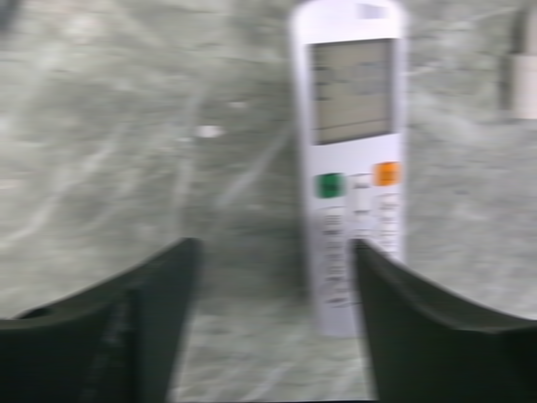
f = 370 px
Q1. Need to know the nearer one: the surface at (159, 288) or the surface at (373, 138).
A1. The surface at (159, 288).

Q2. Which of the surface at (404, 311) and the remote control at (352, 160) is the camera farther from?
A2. The remote control at (352, 160).

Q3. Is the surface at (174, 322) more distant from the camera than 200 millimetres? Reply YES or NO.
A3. NO.

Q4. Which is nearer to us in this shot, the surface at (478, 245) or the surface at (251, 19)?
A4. The surface at (251, 19).

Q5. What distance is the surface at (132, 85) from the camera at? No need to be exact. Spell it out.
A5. One hundred thirty-four millimetres.

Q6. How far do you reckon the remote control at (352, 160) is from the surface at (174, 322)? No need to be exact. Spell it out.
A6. Eighty-nine millimetres.

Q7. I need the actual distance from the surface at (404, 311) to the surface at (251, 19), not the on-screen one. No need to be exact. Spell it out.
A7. One hundred sixteen millimetres.

